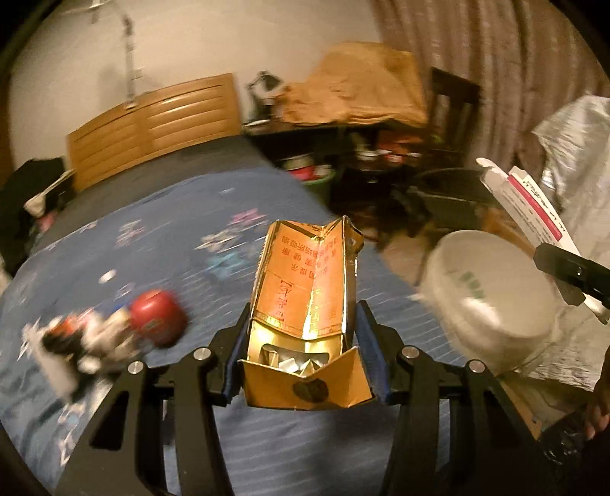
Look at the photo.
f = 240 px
Of the two, the spot at pixel (443,128) and the spot at pixel (308,388), the farther is the spot at pixel (443,128).
The depth of the spot at pixel (129,282) is 37.0 centimetres.
The spot at pixel (336,79) sits deeper in the scene than the spot at pixel (427,345), by 110.2 centimetres.
The spot at pixel (335,238) is at a depth of 12.3 centimetres.
The vector from the spot at pixel (443,128) to the spot at pixel (447,156) has a length of 24.1 centimetres.
The estimated depth of the spot at pixel (447,156) from the camera is 118.9 centimetres.
The distance from the spot at pixel (427,345) to the spot at pixel (336,79) is 173.4 centimetres.
